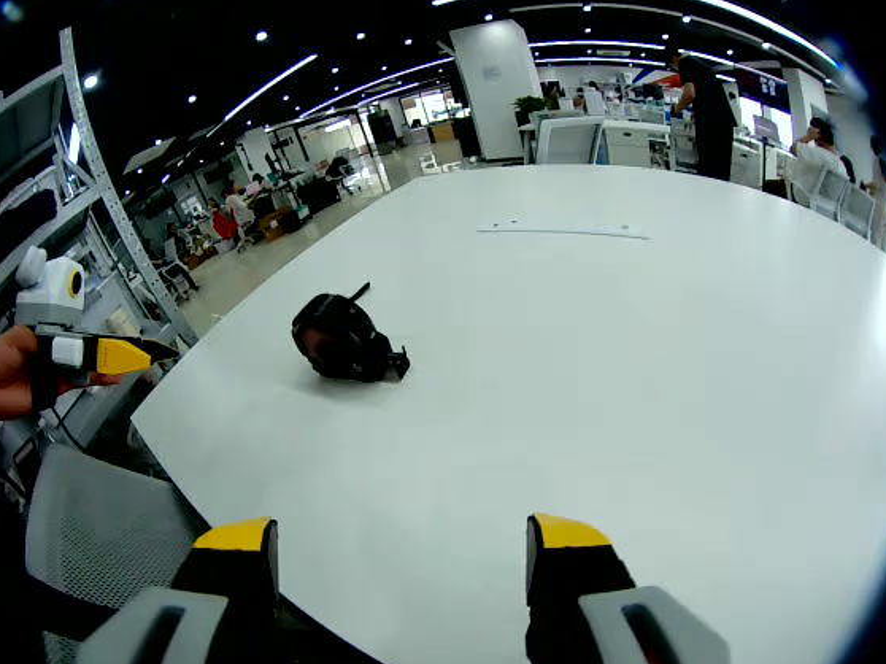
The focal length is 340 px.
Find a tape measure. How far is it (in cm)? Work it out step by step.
Position in the image: (345, 340)
Opposite edges: (321, 294), (369, 382)
Apparent span = √((369 - 321)² + (382 - 294)²) = 100 px
Actual span ≈ 9.8 cm
Distance = focal length × actual span / apparent span = 340 × 9.8 / 100 = 33.3 cm
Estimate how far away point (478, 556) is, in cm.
18.1
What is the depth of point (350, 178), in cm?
477.8
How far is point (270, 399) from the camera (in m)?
0.365
